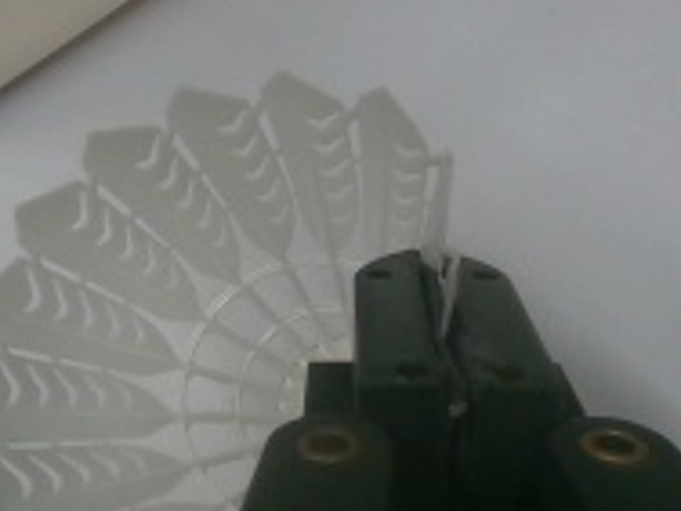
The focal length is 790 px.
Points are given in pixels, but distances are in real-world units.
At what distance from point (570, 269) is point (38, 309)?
12.2cm

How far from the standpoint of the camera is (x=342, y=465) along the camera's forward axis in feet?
0.229

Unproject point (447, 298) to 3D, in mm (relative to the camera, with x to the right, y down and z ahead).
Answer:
(14, 6, 104)

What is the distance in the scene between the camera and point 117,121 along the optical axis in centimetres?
22.9

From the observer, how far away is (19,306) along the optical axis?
15.0cm

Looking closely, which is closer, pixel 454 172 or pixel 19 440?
pixel 19 440

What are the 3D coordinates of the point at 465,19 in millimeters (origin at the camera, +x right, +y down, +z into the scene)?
(37, -69, 233)

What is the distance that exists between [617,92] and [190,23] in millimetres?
128

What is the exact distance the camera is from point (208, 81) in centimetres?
23.3

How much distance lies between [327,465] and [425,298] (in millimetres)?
38

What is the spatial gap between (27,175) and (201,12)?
7.3 cm

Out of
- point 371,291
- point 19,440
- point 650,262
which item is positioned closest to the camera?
point 371,291

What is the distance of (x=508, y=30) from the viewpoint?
9.04 inches

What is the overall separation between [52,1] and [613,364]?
176 mm

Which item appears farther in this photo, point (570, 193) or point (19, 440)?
point (570, 193)

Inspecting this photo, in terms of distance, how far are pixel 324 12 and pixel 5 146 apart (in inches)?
4.00

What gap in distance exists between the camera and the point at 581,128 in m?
0.212

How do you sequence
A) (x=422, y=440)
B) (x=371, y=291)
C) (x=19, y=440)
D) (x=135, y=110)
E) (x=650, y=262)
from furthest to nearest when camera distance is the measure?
(x=135, y=110) → (x=650, y=262) → (x=19, y=440) → (x=371, y=291) → (x=422, y=440)

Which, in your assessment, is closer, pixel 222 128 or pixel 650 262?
pixel 222 128

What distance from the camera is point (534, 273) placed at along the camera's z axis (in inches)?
7.62

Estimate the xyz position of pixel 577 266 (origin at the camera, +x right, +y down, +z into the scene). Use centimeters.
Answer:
(5.8, 0.3, 19.3)

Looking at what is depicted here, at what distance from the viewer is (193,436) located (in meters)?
0.160

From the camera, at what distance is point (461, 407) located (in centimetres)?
8.1
